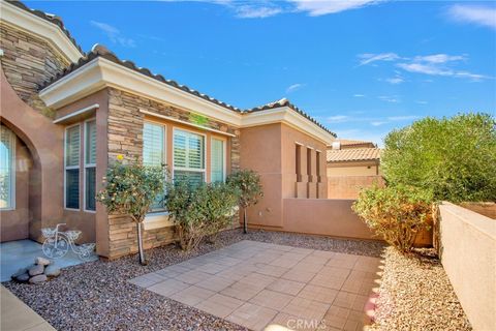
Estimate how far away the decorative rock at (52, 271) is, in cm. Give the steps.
Opposite edges: (44, 271), (60, 271)
Actual size ≈ 31.8 cm
Size in pixels = 60 - 44 = 16 px
Focal length ≈ 250 px
Distance = focal length · actual size / size in pixels = 250 · 31.8 / 16 = 496.9 cm
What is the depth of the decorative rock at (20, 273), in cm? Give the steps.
Opposite edges: (11, 276), (27, 273)
Actual size ≈ 31.4 cm
Size in pixels = √((27 - 11)² + (276 - 273)²) = 16 px
Distance = focal length · actual size / size in pixels = 250 · 31.4 / 16 = 490.6 cm
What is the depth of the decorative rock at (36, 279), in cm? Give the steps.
Opposite edges: (28, 281), (47, 276)
Actual size ≈ 35.2 cm
Size in pixels = √((47 - 28)² + (281 - 276)²) = 20 px
Distance = focal length · actual size / size in pixels = 250 · 35.2 / 20 = 440.0 cm
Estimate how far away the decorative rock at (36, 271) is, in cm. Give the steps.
Opposite edges: (28, 272), (44, 268)
Actual size ≈ 30.6 cm
Size in pixels = √((44 - 28)² + (272 - 268)²) = 16 px
Distance = focal length · actual size / size in pixels = 250 · 30.6 / 16 = 478.1 cm
